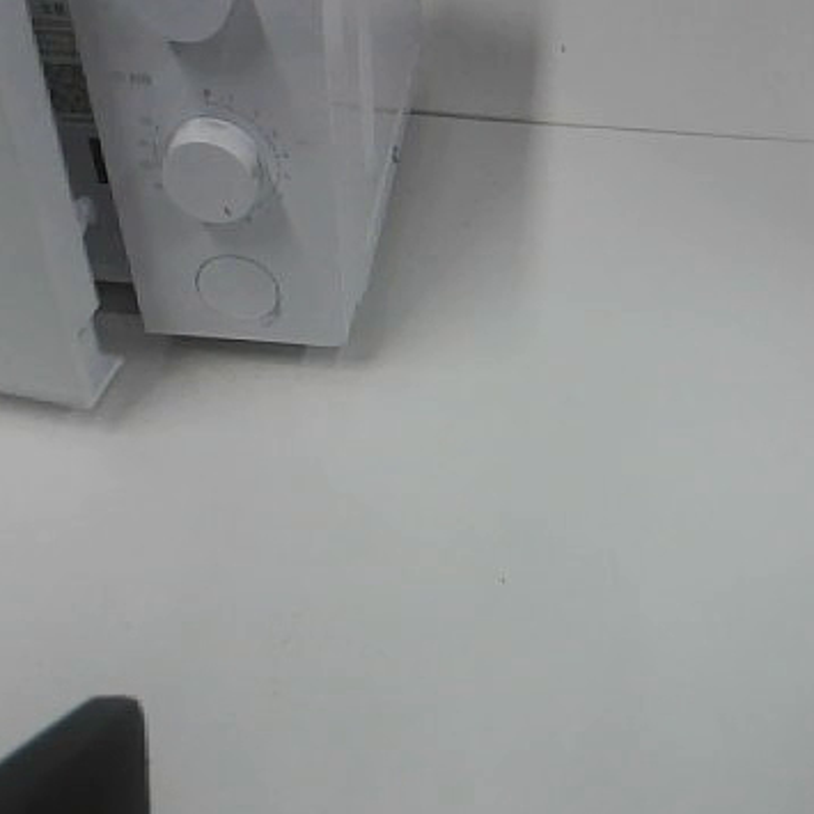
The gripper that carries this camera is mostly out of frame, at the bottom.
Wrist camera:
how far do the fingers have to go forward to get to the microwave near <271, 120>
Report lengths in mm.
Around 361 millimetres to go.
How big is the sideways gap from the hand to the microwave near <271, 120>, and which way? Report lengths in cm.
Roughly 8.5 centimetres left for the microwave near <271, 120>.
